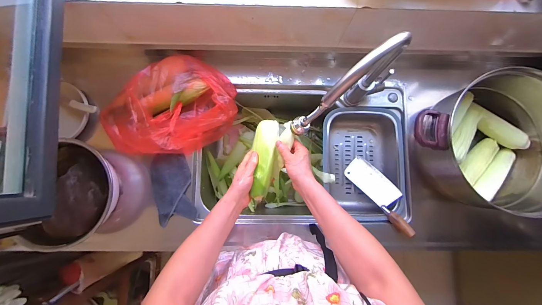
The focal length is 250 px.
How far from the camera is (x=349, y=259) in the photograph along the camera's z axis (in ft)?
1.450

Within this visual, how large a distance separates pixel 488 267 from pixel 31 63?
5.724 feet

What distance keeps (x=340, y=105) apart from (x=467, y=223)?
38.68 inches

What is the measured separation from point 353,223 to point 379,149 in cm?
43.7

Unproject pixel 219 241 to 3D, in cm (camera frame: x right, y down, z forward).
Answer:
(-10.3, 17.7, 49.4)

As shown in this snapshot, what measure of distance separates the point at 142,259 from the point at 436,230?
1.513 metres

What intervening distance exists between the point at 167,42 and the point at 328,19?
498 millimetres

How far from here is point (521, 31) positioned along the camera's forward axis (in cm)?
87.9

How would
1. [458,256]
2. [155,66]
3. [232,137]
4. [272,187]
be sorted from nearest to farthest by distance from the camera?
[155,66], [272,187], [232,137], [458,256]

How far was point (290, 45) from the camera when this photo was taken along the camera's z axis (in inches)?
30.06

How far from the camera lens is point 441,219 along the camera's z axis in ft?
4.361

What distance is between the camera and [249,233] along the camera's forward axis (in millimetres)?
754

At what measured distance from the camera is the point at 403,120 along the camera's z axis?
0.766 meters

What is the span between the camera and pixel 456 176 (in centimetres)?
56.9

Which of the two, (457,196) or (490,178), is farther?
(490,178)

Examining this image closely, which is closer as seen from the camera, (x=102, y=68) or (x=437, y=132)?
(x=437, y=132)

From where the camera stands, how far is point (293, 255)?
475 mm

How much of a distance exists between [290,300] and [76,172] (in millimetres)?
634

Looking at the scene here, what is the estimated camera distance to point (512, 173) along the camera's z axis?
0.708 m

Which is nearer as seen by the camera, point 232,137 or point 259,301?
point 259,301

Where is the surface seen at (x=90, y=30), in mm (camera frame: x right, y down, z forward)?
(-481, -324, 654)

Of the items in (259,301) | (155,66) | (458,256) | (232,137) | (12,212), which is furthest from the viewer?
(458,256)

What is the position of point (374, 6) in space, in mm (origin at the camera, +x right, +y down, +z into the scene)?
(241, -339, 573)
